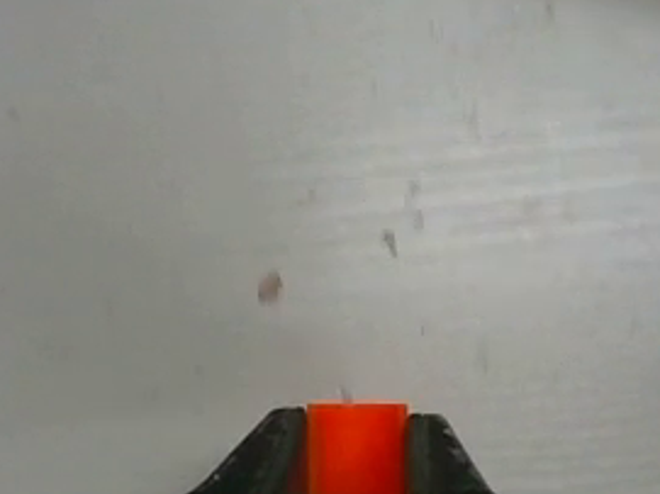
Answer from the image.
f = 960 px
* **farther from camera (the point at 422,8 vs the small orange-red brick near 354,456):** the point at 422,8
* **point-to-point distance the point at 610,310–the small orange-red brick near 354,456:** 69 mm
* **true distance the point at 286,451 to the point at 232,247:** 68 mm
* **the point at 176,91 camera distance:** 188 mm
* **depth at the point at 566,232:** 185 mm
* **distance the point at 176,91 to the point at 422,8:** 51 mm
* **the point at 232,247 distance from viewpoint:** 183 mm
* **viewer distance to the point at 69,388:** 178 mm
